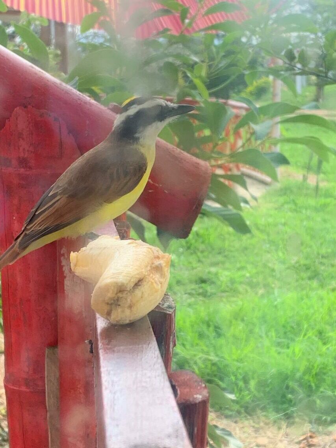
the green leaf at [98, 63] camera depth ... 93.7 cm
